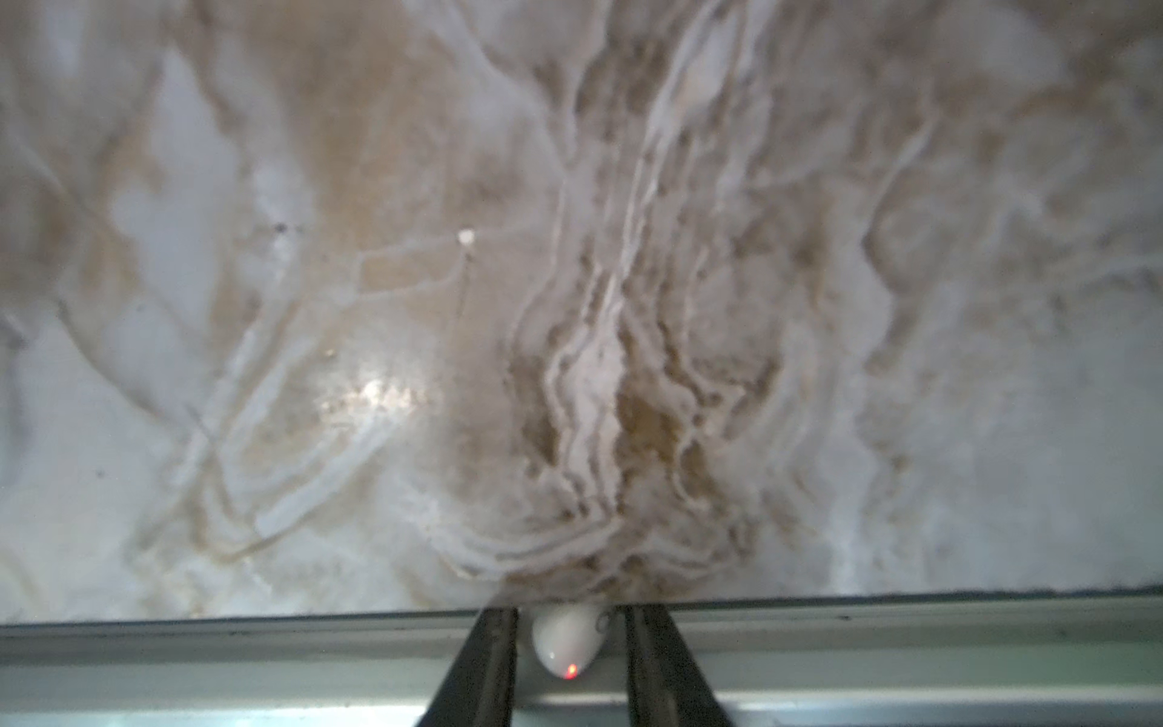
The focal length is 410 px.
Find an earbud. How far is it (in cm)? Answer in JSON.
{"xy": [571, 627], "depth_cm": 8.6}
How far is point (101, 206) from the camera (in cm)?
6.1
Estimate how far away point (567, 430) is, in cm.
6.8
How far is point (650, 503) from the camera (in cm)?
7.1
